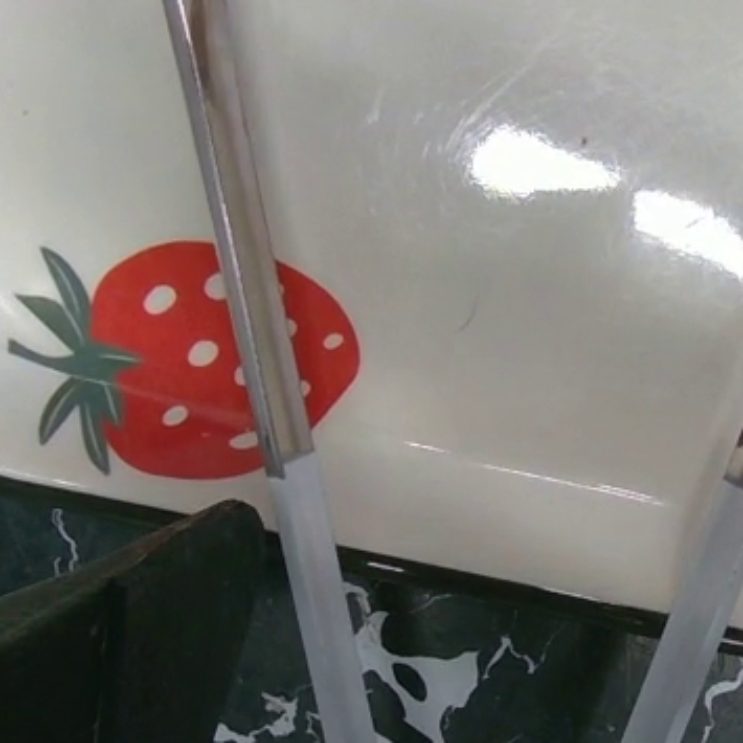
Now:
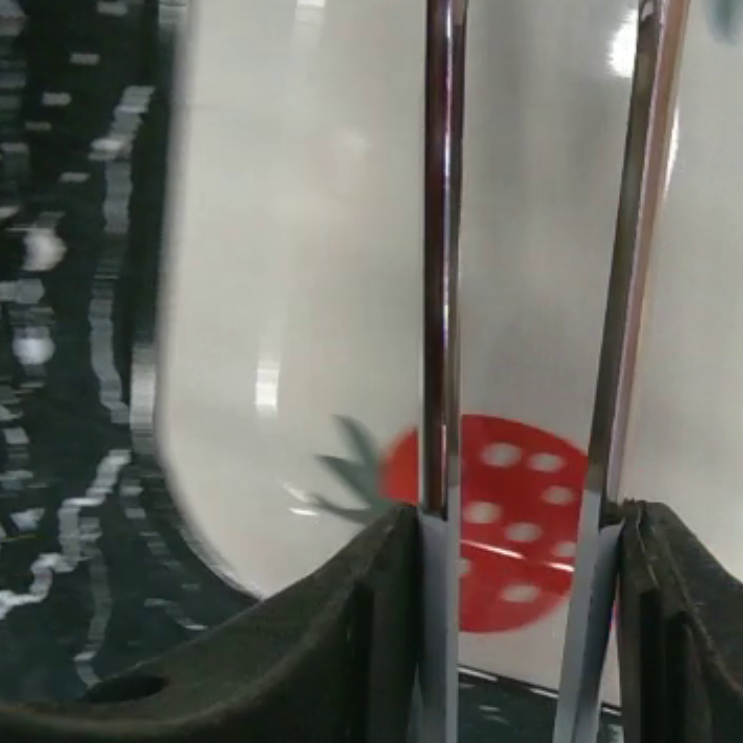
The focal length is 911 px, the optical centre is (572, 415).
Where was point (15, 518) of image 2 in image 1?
out of view
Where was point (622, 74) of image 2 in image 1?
out of view
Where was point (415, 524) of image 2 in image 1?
on the gripper
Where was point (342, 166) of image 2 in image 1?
out of view
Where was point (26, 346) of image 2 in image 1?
out of view
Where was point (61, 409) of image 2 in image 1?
out of view
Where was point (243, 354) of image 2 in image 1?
out of view
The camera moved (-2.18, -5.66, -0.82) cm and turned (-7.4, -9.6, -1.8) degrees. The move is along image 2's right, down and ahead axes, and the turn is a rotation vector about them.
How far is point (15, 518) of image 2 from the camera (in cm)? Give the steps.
In image 1: out of view, so can't triangulate
Depth ≈ 20.9 cm
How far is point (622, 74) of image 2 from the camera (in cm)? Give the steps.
In image 1: out of view, so can't triangulate
Depth ≈ 15.8 cm
